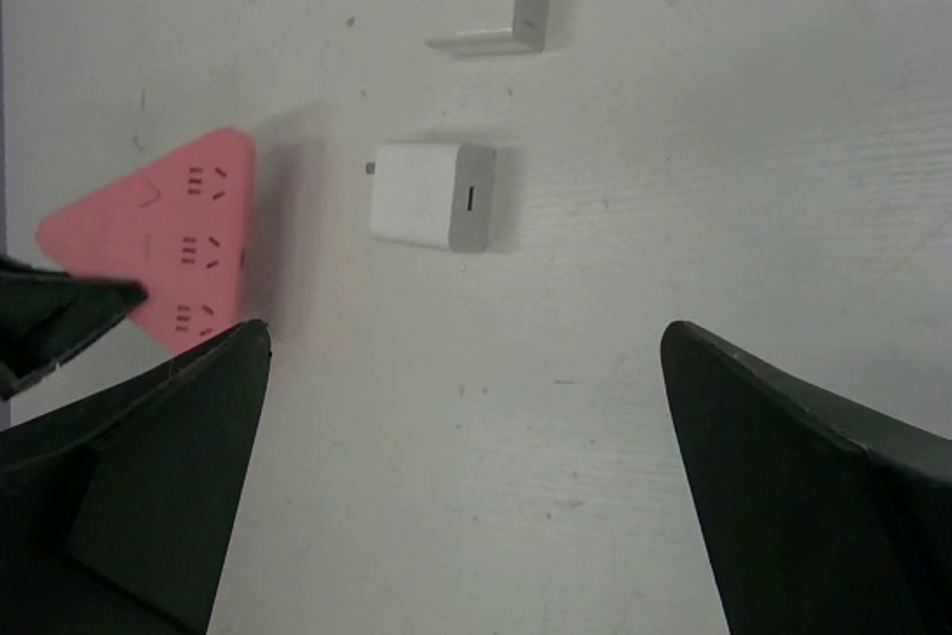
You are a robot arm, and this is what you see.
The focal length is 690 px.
To crop this photo so the white charger @ column 431, row 191 is cut out but the pink charger @ column 168, row 227 stays in, which side should be trimmed: left or right?
right

Would cropping away the right half of this picture keep the pink charger @ column 168, row 227 in view?
yes

